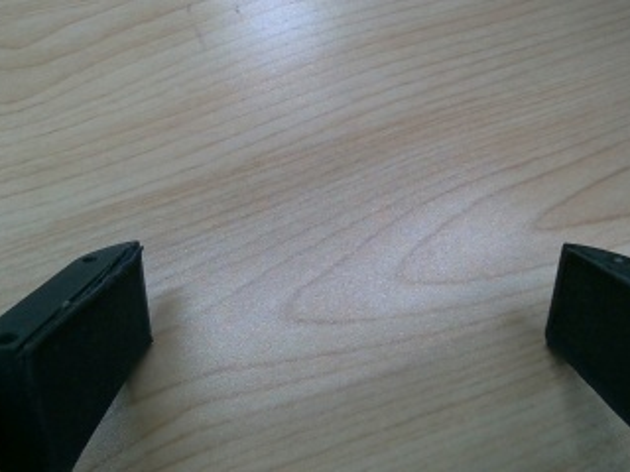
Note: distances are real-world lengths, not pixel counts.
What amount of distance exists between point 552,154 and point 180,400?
0.117 metres

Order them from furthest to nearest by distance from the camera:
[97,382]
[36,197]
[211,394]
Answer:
[36,197] > [211,394] > [97,382]

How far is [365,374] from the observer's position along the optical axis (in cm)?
9.4

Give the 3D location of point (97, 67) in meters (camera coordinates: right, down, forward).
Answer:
(-0.069, -0.054, 0.134)

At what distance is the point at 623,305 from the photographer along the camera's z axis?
0.067 meters

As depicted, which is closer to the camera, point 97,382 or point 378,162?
point 97,382

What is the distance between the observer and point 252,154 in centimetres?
12.0

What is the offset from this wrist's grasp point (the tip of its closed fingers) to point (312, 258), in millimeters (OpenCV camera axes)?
(-9, -2, -7)

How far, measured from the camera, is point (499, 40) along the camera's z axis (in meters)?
0.142

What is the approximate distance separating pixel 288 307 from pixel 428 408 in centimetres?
3.8

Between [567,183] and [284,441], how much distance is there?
0.324ft

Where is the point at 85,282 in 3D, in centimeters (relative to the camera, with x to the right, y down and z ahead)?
(-3.7, 0.8, 6.9)

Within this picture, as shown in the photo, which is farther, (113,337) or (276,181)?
(276,181)

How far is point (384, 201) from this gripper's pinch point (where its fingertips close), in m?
0.020

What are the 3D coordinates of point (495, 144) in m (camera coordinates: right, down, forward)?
(0.052, -0.026, 0.123)

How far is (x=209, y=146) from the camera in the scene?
4.75 inches

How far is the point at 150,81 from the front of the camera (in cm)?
13.2

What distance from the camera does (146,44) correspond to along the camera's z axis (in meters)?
0.139

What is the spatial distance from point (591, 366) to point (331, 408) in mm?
50

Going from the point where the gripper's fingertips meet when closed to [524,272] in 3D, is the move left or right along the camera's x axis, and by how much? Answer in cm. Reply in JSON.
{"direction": "right", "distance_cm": 4.3}

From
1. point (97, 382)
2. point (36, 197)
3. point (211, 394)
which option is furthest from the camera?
point (36, 197)

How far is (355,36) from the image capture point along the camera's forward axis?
14.2 cm

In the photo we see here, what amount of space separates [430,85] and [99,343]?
0.378ft

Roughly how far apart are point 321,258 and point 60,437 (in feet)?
0.212

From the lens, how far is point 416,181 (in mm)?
117

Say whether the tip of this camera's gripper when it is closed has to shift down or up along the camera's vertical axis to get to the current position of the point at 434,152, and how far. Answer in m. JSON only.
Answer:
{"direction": "up", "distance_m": 0.031}

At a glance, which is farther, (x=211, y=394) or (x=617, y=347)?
(x=211, y=394)
